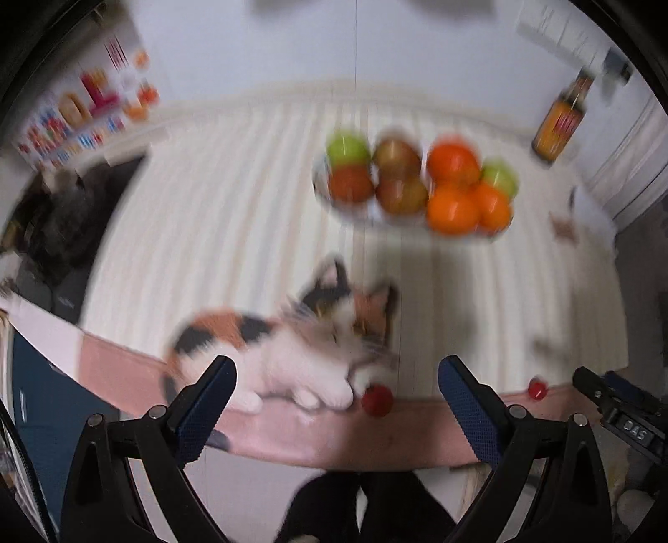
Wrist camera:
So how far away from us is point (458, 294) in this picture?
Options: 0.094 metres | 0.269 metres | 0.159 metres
0.269 metres
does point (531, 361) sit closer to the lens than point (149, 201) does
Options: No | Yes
Yes
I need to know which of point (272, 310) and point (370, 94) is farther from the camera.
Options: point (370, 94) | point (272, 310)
point (370, 94)
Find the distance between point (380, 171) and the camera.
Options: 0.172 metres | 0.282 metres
0.282 metres
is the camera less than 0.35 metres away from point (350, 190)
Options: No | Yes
Yes
